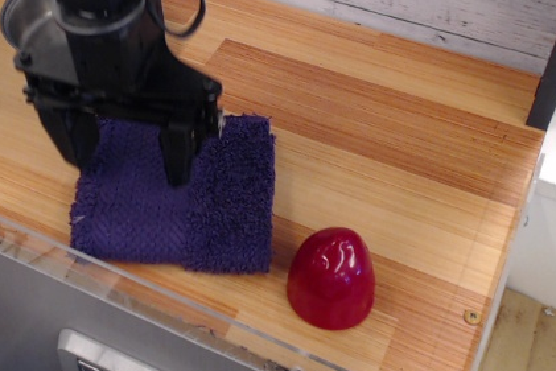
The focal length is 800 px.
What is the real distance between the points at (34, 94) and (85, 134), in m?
0.036
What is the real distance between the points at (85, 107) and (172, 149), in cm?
4.9
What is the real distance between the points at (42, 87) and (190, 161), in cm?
8.0
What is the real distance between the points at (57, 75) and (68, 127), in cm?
3.1
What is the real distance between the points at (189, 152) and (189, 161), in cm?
0.9
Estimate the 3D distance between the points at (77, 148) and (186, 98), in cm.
7.9
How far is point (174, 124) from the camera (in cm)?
36.8
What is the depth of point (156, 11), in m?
0.371
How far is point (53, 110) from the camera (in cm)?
38.4
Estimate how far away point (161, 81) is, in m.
0.366
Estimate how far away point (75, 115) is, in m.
0.400
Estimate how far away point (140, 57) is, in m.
0.360
